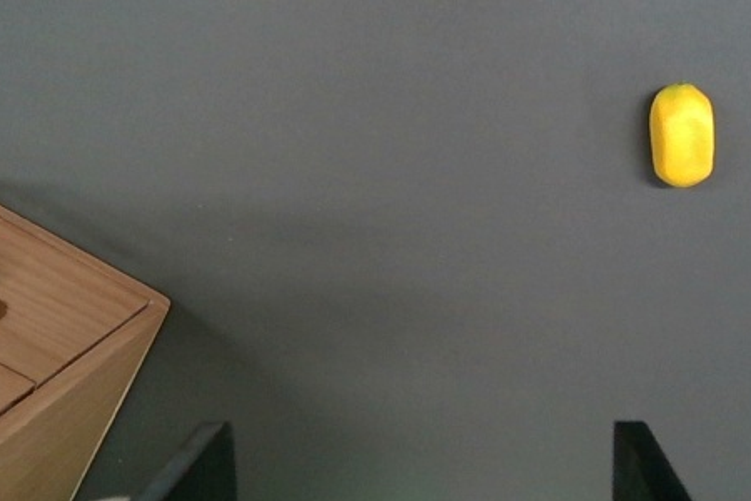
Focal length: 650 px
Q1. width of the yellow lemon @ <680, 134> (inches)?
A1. 1.9

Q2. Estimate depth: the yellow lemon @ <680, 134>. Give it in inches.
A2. 19.3

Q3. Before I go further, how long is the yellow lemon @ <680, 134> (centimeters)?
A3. 8.1

